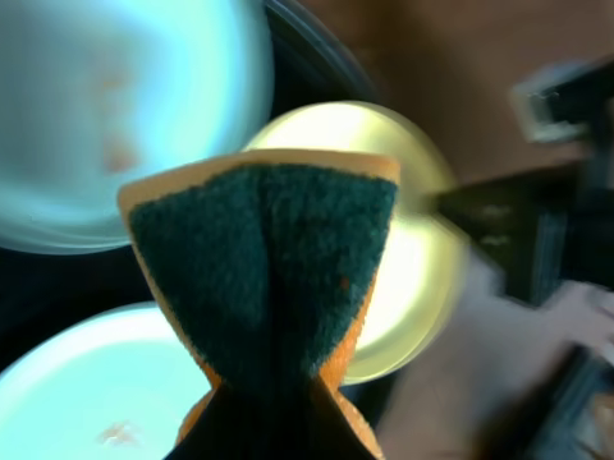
What distance is the point at (49, 280) from the camera at? Answer: 19.8 centimeters
What distance is the point at (114, 171) from the camera at? Answer: 21.4 centimeters
What distance is the point at (149, 318) from the camera at? Answer: 21.6 centimeters
What distance is the point at (374, 348) from the camera at? Answer: 31.5 centimeters
What distance is the point at (124, 152) from the camera at? Answer: 21.7 centimeters
What distance is the point at (225, 113) from the camera at? Answer: 25.6 centimeters
Tell me if the point at (489, 109) is beyond 75 centimeters from the camera. Answer yes or no. Answer: no
